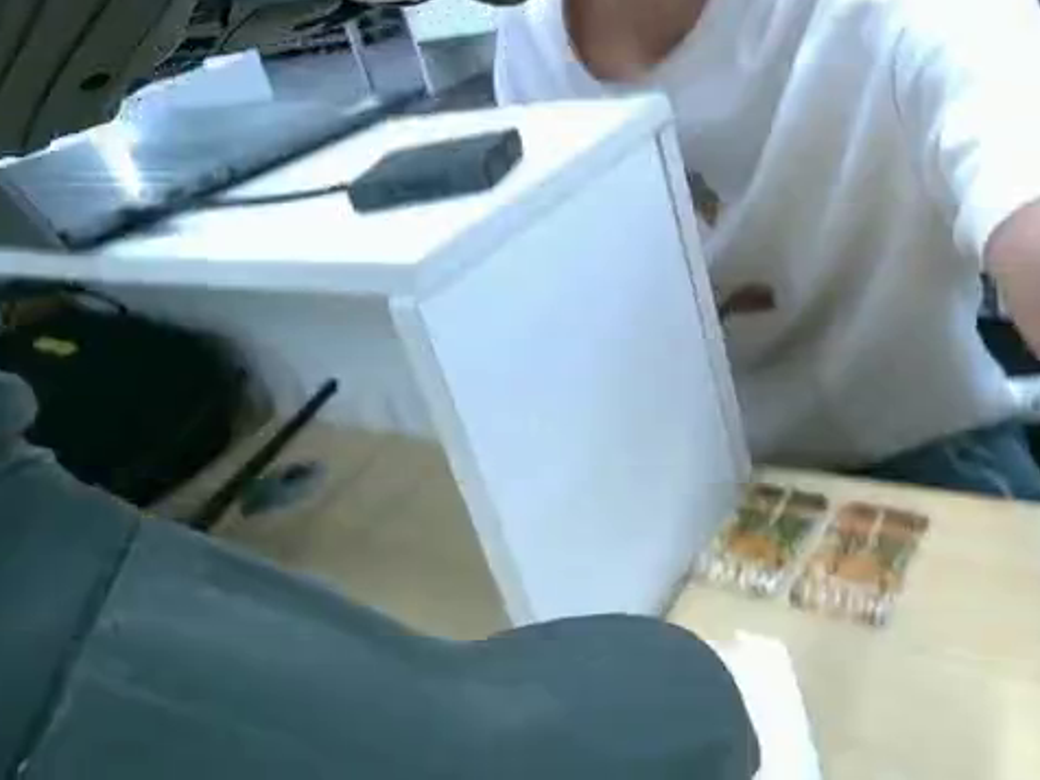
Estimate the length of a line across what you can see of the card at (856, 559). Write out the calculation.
Actual size: about 4.6 cm
Edge pixels: (820, 544), (900, 578)
Size in the image = sqrt((900 - 820)^2 + (578 - 544)^2) = 87 px
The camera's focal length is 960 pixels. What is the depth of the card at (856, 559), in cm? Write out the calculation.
Distance = focal length * actual size / size in the image = 960 * 4.6 / 87 = 50.8 cm
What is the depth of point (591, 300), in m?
0.450
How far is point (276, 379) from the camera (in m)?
0.783
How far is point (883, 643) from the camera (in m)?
0.457
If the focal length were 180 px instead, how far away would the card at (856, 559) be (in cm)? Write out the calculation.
Distance = focal length * actual size / size in the image = 180 * 4.6 / 87 = 9.5 cm
